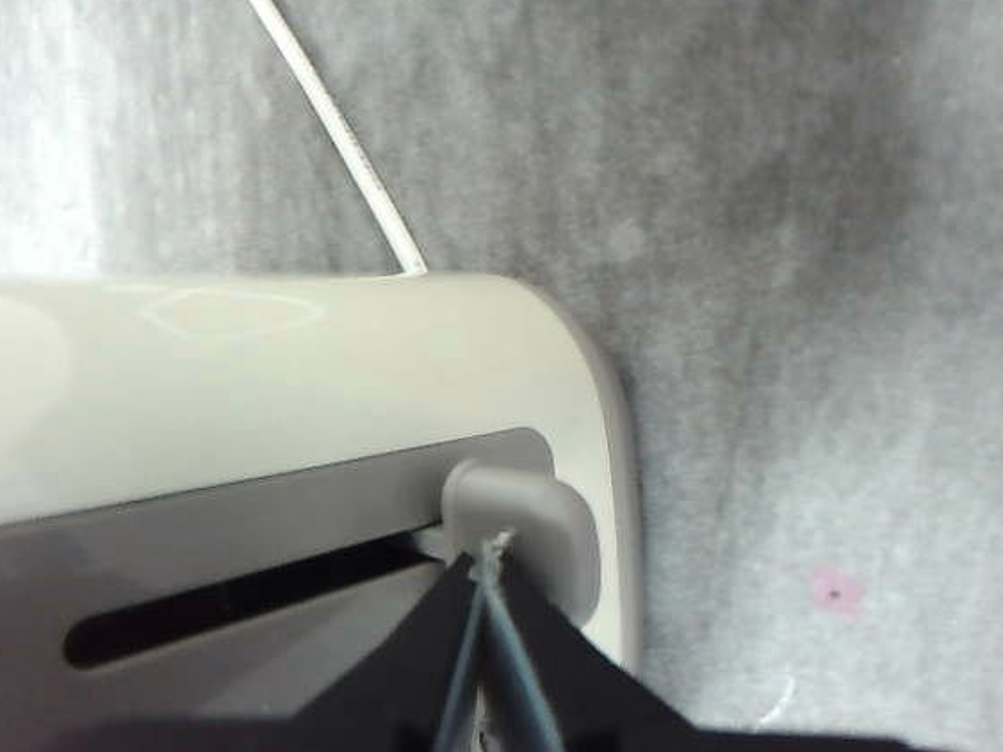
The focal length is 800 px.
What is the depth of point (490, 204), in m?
0.235
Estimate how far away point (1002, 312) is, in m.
0.145
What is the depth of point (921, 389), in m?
0.156
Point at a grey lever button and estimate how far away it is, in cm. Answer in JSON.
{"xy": [530, 514], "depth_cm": 13.4}
